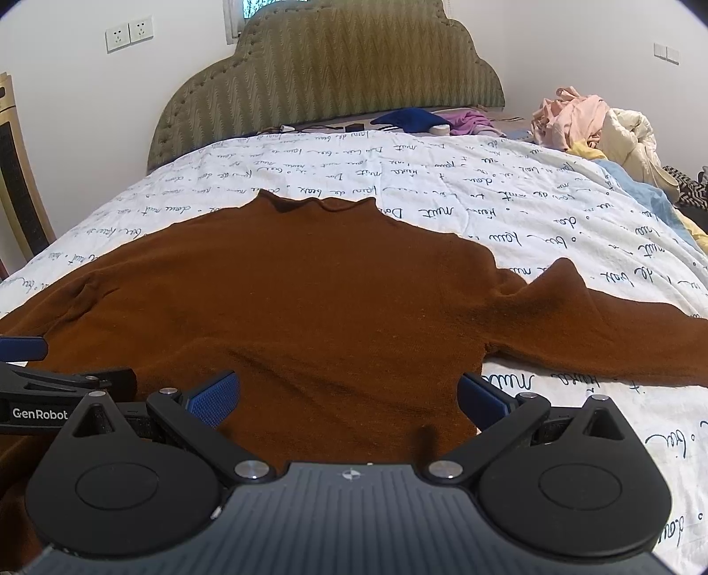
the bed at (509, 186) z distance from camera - 450 millimeters.
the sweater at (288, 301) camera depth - 263 millimeters.
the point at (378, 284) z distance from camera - 276 millimeters.
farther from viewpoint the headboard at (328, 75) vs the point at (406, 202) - The headboard at (328, 75).
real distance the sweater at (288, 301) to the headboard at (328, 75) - 1224 millimeters.
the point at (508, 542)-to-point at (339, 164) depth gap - 514 millimeters.
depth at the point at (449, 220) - 378 millimeters.
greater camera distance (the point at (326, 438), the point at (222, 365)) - The point at (222, 365).
